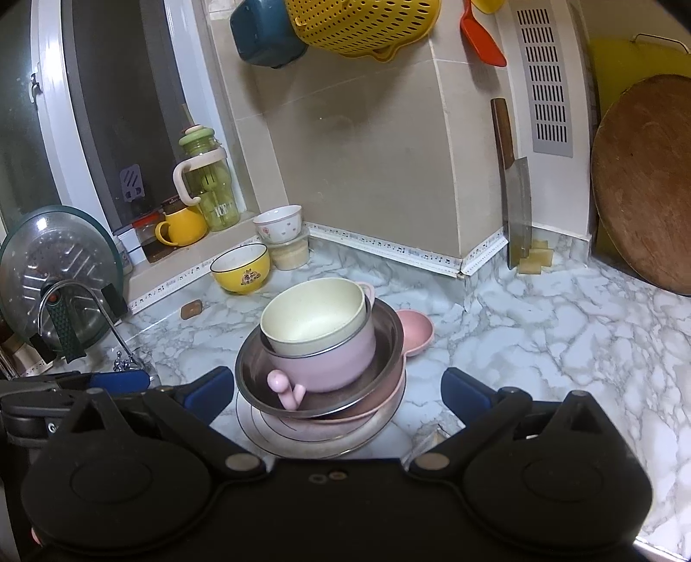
Prompt: What's the z-distance of the surface at (561, 124) from the camera in cm? Digits only.
Response: 40.1

Prompt: Check whether the distance from the camera to the surface at (429, 118) exceeds 30 centimeters. (Y/N)
Response: Y

Prompt: How far off is the surface at (397, 111) from whoever took this picture in cm? Digits only.
Response: 40.0

Prompt: I'd like to know which is nearer the camera: the surface at (297, 67) or the surface at (577, 168).
Response: surface at (577, 168)

Prompt: Does the surface at (179, 55) lie beyond 130 centimeters of the camera? (Y/N)
Response: N

Prompt: does the surface at (166, 191) exceed 40 centimeters in distance from the camera
(Y/N)
Response: Y

Prompt: How far do you reckon the surface at (561, 124) is from the surface at (577, 168) in cm? Digits only.
Response: 8.3

